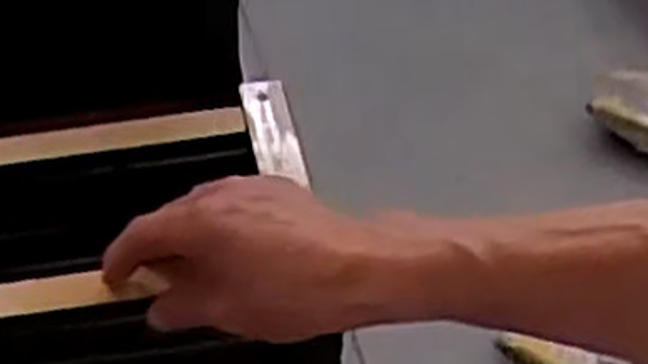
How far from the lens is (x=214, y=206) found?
0.56 metres

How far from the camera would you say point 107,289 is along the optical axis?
629mm

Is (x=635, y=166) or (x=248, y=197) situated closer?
(x=248, y=197)

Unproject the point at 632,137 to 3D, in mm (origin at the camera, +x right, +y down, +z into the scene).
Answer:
(529, -75, 2059)

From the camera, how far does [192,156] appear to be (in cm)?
71.9

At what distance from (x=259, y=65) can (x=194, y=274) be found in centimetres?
192.1

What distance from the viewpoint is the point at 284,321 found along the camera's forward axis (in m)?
0.56

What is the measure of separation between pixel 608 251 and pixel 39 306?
301 mm

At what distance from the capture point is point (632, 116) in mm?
2209

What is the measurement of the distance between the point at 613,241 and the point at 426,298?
3.43 inches

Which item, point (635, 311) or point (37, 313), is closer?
point (635, 311)

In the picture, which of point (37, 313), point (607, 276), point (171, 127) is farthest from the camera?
point (171, 127)

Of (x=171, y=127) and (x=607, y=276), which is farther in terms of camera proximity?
(x=171, y=127)

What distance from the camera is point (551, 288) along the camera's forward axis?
21.33 inches

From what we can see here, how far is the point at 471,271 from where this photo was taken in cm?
54.0

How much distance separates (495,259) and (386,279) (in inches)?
1.97

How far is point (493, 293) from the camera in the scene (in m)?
0.55

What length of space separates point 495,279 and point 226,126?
0.801 feet

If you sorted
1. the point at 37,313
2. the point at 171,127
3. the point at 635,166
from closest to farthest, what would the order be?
the point at 37,313 < the point at 171,127 < the point at 635,166

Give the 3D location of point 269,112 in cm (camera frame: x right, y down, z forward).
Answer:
(-3.4, -4.3, 72.1)

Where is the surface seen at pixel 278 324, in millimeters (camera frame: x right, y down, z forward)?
(-23, 70, 568)

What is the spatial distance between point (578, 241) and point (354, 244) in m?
0.10

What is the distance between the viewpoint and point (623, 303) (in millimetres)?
542
